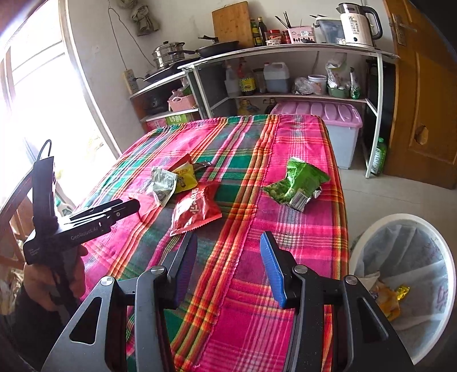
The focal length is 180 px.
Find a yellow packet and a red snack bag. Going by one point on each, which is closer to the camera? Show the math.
Yellow packet: at (186, 181), depth ≈ 27.4 cm
Red snack bag: at (197, 208), depth ≈ 22.7 cm
Compare the depths: 22.7 < 27.4
Closer: red snack bag
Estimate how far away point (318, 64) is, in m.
0.838
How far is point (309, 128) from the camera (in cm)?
33.9
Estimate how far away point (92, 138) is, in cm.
134.7
